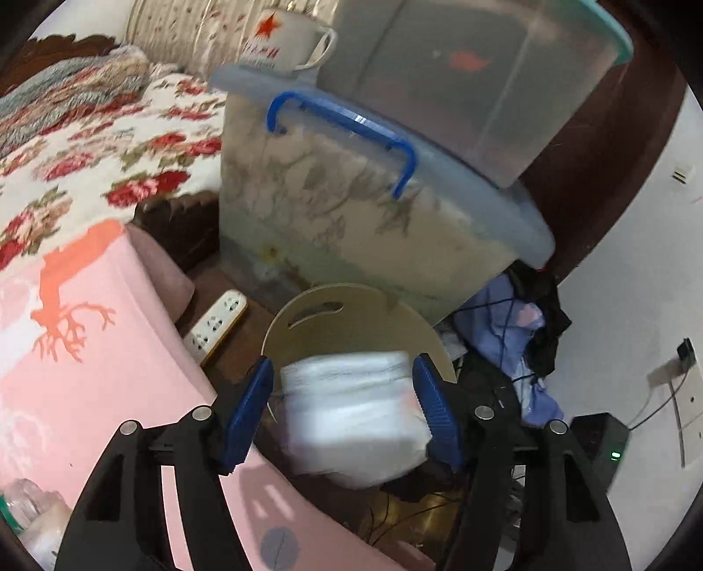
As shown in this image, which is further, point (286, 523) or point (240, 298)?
point (240, 298)

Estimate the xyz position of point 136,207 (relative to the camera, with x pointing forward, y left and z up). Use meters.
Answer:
(0.310, 0.324, 0.137)

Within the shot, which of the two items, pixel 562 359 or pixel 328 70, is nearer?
pixel 328 70

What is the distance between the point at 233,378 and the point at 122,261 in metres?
0.262

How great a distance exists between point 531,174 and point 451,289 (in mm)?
987

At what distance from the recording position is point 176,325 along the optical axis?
411mm

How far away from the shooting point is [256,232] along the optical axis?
0.377 metres

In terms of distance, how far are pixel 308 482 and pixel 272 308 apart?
0.311 meters

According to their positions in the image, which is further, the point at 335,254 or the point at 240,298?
the point at 240,298

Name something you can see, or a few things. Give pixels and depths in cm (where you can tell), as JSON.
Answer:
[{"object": "power strip", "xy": [215, 325], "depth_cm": 41.5}, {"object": "white-capped milk carton", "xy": [351, 417]}, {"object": "mug", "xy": [281, 39]}, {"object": "beige round bin", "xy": [364, 320], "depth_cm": 34.4}, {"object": "pink bed sheet", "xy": [88, 374]}]

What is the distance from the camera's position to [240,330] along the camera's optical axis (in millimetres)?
458

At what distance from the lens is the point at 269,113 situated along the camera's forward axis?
0.203 m

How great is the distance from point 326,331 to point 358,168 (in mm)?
205

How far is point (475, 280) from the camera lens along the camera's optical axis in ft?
0.929

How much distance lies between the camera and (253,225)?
0.370 m

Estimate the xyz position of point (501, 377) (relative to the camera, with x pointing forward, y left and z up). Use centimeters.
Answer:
(56.8, -39.1, -20.5)

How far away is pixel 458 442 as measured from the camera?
0.064 metres

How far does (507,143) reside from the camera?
22.9 centimetres
